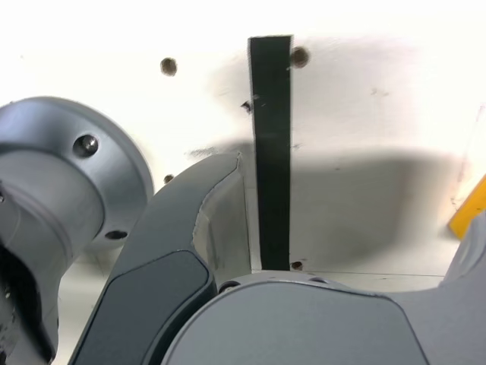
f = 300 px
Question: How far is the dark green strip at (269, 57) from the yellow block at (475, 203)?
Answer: 14.1 cm

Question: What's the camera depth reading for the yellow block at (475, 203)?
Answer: 16.5 cm

